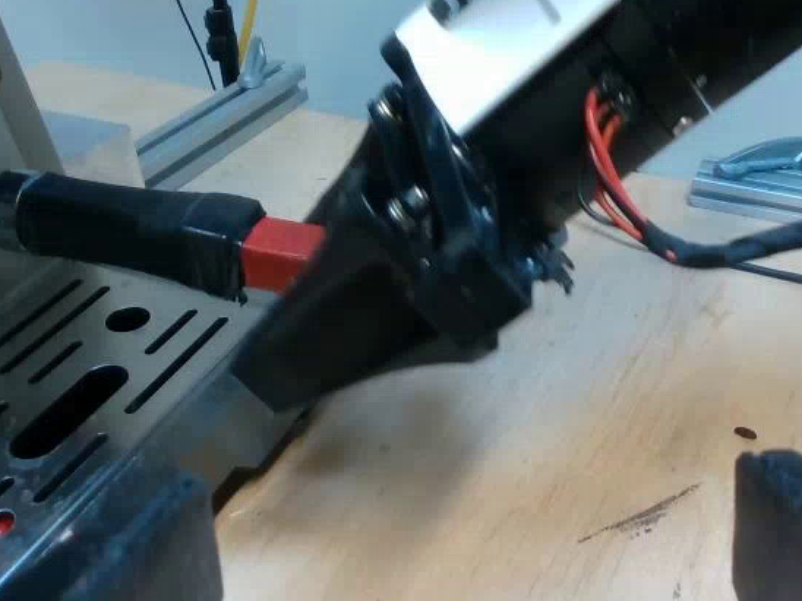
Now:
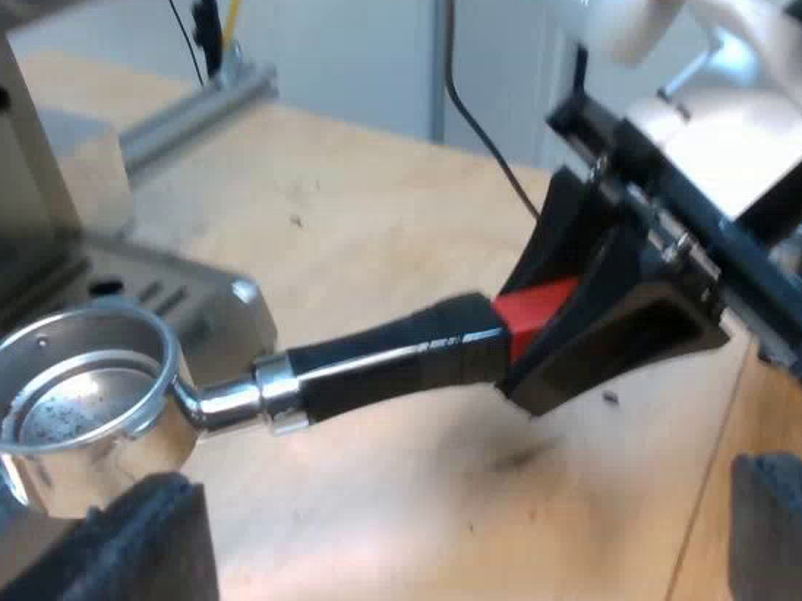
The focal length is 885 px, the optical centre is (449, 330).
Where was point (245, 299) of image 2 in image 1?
hidden
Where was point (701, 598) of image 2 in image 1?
out of view
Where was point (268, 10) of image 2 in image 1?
[282, 21]
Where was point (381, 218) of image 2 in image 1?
hidden
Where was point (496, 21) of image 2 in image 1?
hidden
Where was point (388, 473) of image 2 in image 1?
[484, 537]
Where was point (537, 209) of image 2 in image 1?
hidden
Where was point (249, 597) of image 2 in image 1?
out of view
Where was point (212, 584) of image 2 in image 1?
on the gripper
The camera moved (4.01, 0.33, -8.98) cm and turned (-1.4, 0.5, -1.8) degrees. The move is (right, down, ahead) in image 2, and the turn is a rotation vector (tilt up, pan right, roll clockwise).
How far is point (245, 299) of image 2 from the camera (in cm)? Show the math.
Same point in image 1: hidden, so can't triangulate
Depth by eye ≈ 48.5 cm
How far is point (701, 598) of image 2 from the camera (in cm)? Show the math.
Same point in image 1: out of view, so can't triangulate
Depth by eye ≈ 40.8 cm
